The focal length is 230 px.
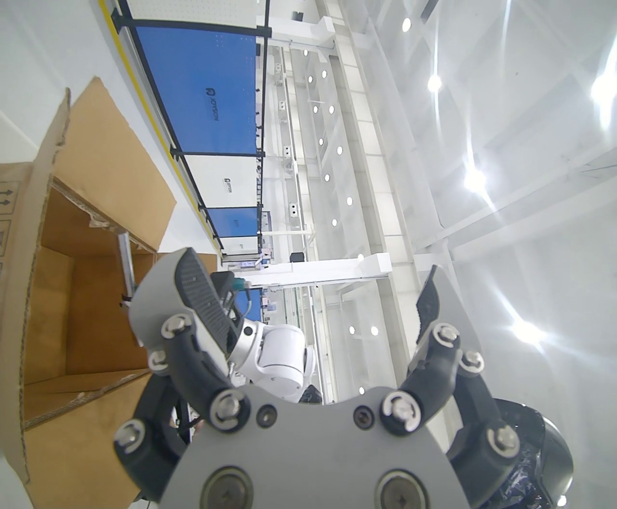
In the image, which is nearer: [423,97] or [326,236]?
[423,97]

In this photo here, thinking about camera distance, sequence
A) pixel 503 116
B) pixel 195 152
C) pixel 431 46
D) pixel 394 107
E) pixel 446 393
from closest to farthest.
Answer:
pixel 446 393
pixel 195 152
pixel 503 116
pixel 431 46
pixel 394 107

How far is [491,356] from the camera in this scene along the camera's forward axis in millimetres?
3929

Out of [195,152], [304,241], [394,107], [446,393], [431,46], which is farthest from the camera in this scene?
[304,241]

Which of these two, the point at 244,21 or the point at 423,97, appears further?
the point at 423,97

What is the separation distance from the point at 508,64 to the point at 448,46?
1403 millimetres

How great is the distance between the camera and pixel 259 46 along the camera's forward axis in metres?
1.879

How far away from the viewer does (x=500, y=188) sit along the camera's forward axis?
3.666 metres

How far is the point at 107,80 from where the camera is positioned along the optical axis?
1.462 m

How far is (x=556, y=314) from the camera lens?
3.046 m

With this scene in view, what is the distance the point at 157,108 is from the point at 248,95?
36.38 inches

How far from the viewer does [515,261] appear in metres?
3.550

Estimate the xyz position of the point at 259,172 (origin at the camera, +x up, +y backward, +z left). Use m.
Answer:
(1.136, -3.174, 0.772)

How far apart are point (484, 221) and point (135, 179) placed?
4.892 metres

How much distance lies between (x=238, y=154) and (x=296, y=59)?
802.5cm

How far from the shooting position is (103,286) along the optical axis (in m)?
0.429

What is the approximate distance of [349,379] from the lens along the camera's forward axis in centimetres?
667.6

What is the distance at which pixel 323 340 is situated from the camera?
23.973 feet

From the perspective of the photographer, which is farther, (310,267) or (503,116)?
(310,267)

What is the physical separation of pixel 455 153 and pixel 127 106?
4875 millimetres

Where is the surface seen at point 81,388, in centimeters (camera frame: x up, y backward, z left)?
(-18.3, -28.9, 31.8)

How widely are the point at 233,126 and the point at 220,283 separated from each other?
2721 millimetres

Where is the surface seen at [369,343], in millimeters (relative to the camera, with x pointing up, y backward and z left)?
(-2365, -6036, -1448)
